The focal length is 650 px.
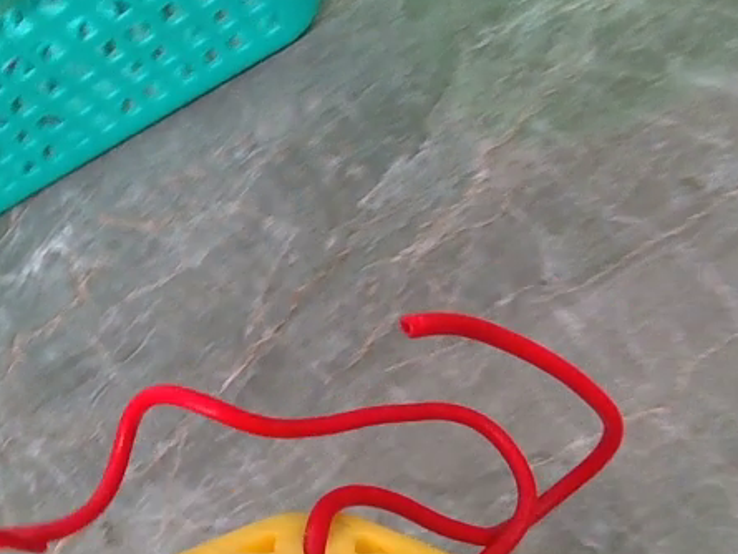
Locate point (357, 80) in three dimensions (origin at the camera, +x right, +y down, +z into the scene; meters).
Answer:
(-0.004, -0.063, 0.212)

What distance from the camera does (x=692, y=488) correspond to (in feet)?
0.485

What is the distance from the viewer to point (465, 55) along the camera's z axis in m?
0.204

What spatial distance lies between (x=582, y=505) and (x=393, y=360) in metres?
0.058

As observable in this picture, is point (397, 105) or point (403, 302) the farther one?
point (397, 105)

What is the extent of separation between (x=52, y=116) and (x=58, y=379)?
0.084 m

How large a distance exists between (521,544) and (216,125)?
16.1 centimetres

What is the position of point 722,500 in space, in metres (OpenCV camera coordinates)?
(0.077, 0.049, 0.146)

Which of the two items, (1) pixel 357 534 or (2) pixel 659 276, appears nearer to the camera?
(1) pixel 357 534

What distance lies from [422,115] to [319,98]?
36 millimetres

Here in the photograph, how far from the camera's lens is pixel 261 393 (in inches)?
7.22

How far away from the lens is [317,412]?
177mm

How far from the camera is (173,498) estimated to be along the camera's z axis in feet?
0.588

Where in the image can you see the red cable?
(349, 423)

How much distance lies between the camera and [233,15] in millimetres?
191

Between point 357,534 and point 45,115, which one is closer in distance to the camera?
point 357,534

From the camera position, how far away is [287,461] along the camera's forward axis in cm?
17.4

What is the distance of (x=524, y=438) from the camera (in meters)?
0.161
